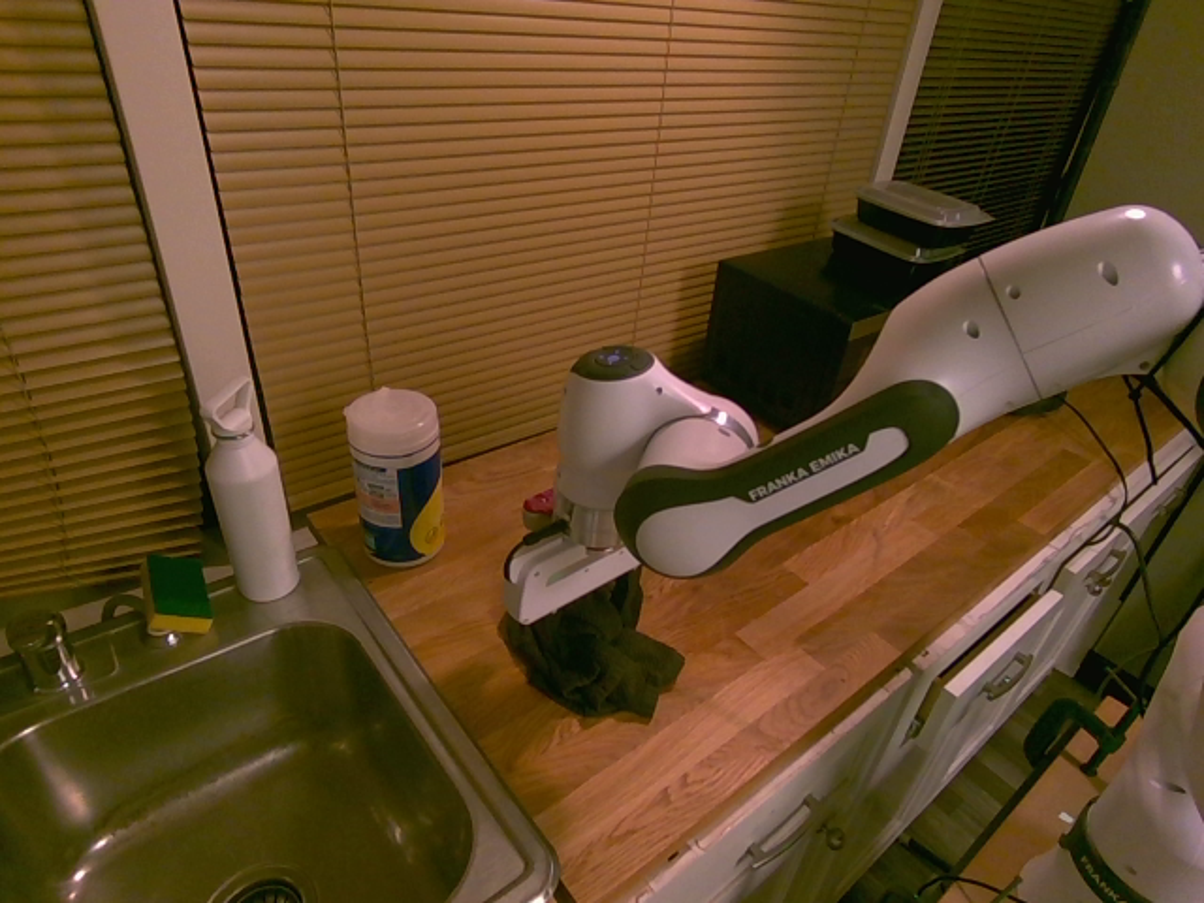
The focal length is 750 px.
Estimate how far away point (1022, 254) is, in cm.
49.5
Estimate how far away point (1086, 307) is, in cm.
47.0
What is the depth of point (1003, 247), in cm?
51.5
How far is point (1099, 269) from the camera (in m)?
0.465
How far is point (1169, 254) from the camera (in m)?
0.454
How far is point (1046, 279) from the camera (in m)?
0.479
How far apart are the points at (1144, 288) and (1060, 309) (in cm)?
4.6
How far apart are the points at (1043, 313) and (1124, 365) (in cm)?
8.2
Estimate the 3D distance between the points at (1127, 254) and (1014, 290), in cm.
6.3
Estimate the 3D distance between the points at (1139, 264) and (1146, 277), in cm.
0.9
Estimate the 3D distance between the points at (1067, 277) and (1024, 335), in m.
0.042
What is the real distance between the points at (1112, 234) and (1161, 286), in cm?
4.3
